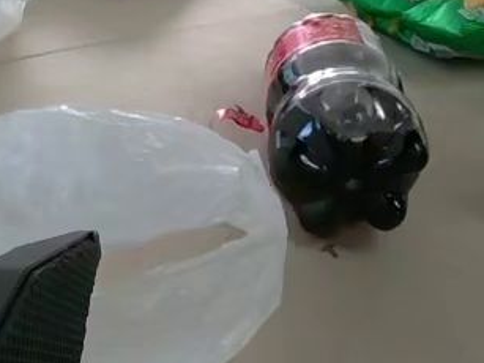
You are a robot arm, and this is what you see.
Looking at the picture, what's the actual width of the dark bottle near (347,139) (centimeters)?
5.6
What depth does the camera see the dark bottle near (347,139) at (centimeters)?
22.3
